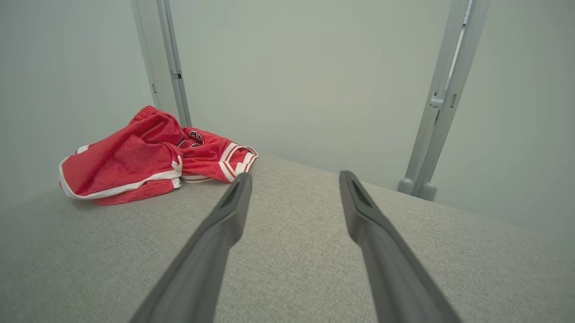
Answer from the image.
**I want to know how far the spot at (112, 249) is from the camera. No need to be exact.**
about 10 inches

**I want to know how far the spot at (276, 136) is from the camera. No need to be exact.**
about 31 inches

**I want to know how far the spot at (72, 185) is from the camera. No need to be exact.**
about 12 inches

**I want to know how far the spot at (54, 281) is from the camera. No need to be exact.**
about 9 inches

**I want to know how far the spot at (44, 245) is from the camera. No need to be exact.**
about 11 inches

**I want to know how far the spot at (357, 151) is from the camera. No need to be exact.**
about 26 inches

